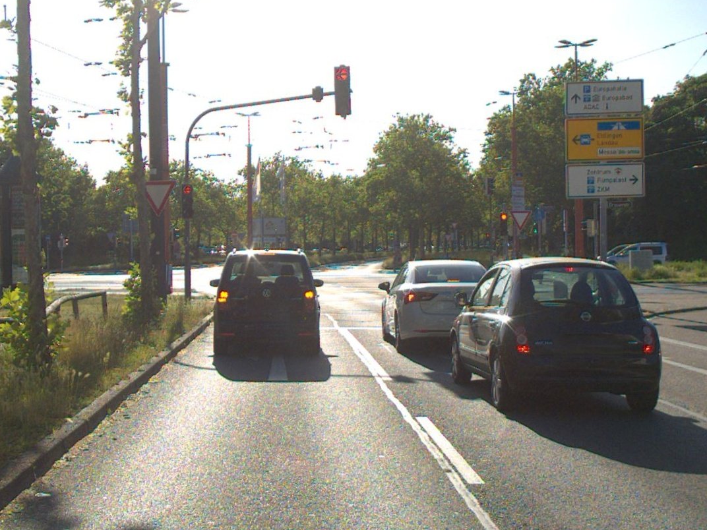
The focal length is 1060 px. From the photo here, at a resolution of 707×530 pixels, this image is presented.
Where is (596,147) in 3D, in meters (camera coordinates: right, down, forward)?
(7.06, -3.25, 31.53)

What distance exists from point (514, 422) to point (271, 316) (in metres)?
6.85

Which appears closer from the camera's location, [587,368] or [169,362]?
[587,368]

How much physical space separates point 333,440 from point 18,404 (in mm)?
2931

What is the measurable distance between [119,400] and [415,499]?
4.64m

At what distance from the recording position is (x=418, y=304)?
17.0m

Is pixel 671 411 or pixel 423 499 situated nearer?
pixel 423 499

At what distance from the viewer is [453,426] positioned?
387 inches

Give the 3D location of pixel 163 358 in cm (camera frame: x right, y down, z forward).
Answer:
(-264, 124, 1470)

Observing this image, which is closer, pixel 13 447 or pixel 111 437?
pixel 13 447

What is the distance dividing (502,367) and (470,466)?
10.4 feet

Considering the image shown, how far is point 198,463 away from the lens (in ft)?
26.2

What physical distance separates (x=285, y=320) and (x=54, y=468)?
915 cm

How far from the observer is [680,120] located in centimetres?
7947

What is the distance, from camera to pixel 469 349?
12.9m

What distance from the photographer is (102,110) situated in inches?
1392

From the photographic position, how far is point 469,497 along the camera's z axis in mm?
6920

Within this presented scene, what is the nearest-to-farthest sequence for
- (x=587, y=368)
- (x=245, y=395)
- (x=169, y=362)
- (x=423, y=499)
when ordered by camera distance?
(x=423, y=499) < (x=587, y=368) < (x=245, y=395) < (x=169, y=362)

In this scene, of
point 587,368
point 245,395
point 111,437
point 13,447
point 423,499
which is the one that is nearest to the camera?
point 423,499

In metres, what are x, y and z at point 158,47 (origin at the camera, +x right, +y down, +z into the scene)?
(-4.23, -4.50, 22.89)

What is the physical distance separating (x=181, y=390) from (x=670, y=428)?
5.36 m

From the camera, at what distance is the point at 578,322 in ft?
35.3

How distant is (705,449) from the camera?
8.98 metres
